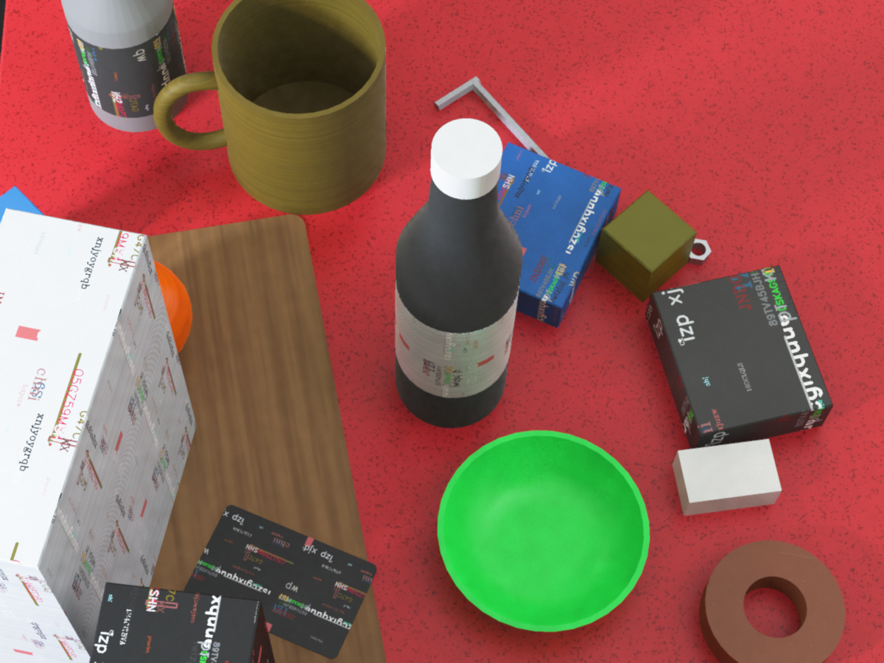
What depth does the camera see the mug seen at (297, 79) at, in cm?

100.3 cm

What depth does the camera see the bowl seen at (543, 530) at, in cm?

88.5 cm

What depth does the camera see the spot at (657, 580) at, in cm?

87.9 cm

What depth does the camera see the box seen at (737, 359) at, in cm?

90.5 cm

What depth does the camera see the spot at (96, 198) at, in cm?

97.1 cm

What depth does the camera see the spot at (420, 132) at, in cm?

99.7 cm

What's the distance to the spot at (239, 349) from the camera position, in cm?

93.0 cm

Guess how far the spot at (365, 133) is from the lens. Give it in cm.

92.5 cm

